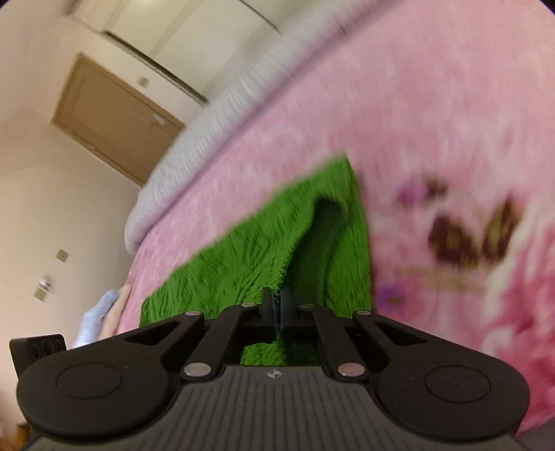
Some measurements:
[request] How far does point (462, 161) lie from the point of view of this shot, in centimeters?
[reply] 15.0 centimeters
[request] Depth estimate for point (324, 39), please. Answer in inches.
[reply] 25.3 inches
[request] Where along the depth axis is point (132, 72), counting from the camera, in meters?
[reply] 1.669 meters
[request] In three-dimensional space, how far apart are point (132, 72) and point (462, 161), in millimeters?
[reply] 2474 millimeters
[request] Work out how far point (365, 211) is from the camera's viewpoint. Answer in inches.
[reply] 8.3 inches
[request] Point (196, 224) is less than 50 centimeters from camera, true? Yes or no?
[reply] no
